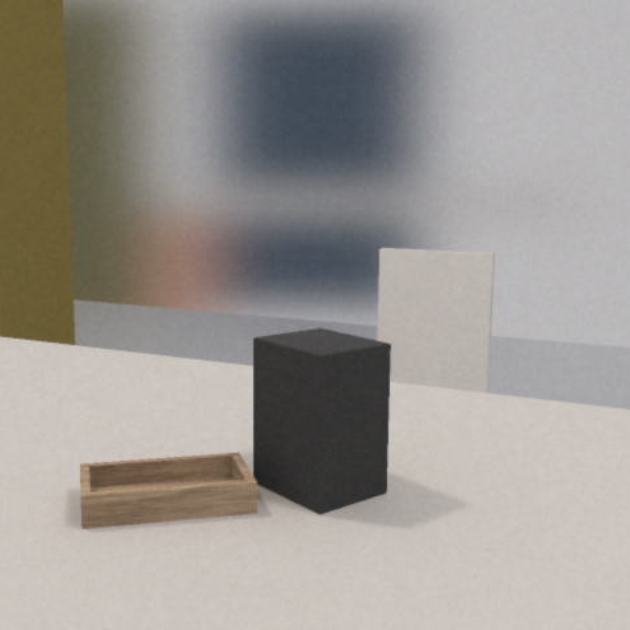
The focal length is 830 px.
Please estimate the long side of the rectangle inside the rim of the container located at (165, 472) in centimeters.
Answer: 8.5
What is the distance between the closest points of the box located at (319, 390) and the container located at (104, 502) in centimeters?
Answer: 0.8
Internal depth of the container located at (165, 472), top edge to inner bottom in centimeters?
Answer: 1.3
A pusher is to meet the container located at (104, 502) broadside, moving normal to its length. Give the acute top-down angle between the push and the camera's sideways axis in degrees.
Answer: 74
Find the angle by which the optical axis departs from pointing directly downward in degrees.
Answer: 80
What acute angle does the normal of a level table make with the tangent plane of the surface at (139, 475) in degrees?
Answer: 1
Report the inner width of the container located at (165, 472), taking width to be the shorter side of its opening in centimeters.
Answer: 4.1
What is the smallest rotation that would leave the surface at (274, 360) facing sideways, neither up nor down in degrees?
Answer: 0
